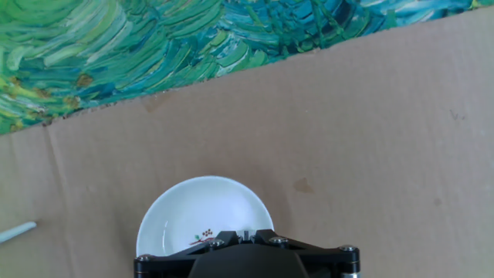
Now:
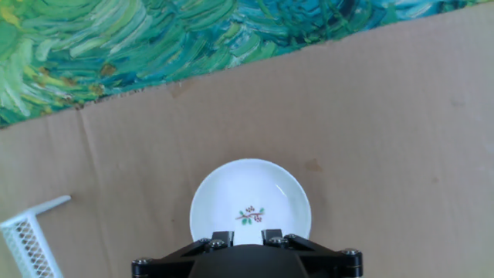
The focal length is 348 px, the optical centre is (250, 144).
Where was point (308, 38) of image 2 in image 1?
[300, 48]
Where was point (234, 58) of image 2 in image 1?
[220, 68]
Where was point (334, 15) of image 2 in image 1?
[329, 22]
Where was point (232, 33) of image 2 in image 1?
[219, 41]
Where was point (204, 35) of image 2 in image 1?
[188, 43]
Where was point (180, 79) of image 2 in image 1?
[161, 91]
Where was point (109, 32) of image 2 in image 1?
[86, 39]
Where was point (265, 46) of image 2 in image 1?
[253, 55]
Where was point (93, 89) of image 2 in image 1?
[68, 101]
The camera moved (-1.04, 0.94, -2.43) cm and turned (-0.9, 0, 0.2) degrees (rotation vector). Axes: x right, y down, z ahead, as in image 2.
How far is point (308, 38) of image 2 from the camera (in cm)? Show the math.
In image 1: (300, 48)
Lens distortion: small
Corrected for the turn = (300, 48) rotated by (0.9, 0, -0.2) degrees = (300, 42)
Shift in x = 300 − 308 = -8 px, too small to triangulate
Depth by eye ≈ 31.4 cm
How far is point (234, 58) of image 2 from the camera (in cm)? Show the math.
In image 1: (220, 68)
Lens distortion: small
Corrected for the turn = (220, 68) rotated by (0.9, 0, -0.2) degrees = (220, 62)
Shift in x = 220 − 234 = -14 px
Pixels from centre = 220 − 250 = -30 px
Depth = (focal length × move right − pixels from centre × move ahead) ÷ shift = (348 × (-1.04) − (-30) × (-2.43)) ÷ (-14) = (-361.92 − 72.9) ÷ (-14) = -434.82 ÷ (-14) = 31.1 cm
